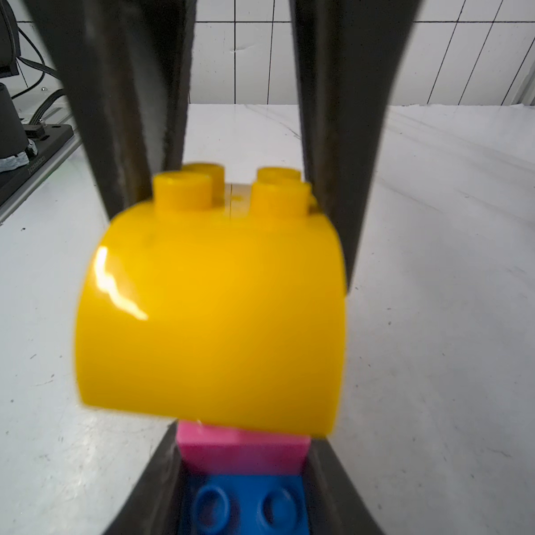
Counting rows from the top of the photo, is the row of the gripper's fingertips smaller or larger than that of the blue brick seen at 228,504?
The row number is smaller for the gripper's fingertips.
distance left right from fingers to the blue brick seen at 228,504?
Roughly 0.3 centimeters to the left.
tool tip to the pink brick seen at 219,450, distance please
My estimate: 3.0 centimeters.
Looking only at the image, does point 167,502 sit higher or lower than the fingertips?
In the image, point 167,502 appears lower than the fingertips.
